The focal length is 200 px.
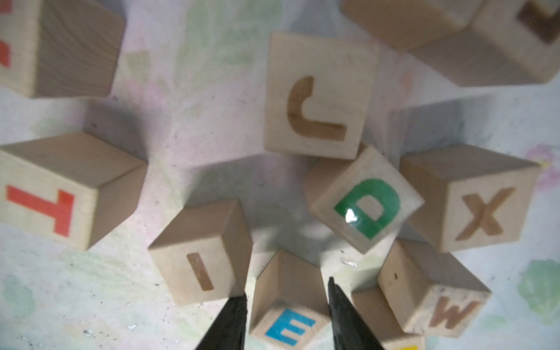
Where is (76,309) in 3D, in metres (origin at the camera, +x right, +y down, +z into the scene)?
(-0.132, 0.078, 0.126)

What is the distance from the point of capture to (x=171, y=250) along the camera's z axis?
0.243 ft

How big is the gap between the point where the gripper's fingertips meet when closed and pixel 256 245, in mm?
26

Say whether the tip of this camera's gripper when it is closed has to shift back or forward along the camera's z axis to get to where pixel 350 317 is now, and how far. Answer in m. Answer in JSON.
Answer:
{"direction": "back", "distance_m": 0.024}

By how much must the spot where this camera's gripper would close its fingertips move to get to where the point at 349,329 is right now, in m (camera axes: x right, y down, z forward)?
(0.022, -0.003, -0.029)

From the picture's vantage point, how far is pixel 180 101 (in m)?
0.082

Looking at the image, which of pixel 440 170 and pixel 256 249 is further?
pixel 256 249

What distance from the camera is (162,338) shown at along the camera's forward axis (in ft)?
0.452

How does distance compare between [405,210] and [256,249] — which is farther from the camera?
[256,249]

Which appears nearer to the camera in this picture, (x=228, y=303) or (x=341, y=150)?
(x=341, y=150)

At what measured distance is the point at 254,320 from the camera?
88 mm

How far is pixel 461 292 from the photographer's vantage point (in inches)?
3.30

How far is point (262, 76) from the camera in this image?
79 mm

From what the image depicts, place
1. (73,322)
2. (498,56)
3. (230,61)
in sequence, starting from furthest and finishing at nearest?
(73,322), (230,61), (498,56)

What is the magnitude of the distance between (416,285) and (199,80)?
12.7 centimetres

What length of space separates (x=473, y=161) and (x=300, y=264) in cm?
8.6

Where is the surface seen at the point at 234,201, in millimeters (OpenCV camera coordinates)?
(-23, 10, 96)

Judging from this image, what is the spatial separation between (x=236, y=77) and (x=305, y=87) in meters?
0.038

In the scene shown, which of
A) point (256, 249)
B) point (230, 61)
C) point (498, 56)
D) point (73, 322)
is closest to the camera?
point (498, 56)

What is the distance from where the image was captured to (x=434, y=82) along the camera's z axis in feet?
0.265

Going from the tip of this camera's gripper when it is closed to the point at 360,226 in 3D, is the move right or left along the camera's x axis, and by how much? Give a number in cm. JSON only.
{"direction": "right", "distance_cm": 2.8}

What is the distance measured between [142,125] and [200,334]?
0.437ft

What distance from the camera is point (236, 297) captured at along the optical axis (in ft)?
0.274

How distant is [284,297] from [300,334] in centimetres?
2.0

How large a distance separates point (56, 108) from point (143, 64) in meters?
0.043

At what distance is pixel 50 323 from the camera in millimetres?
131

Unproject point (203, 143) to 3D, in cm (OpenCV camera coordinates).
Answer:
(-3.5, -1.5, 8.9)
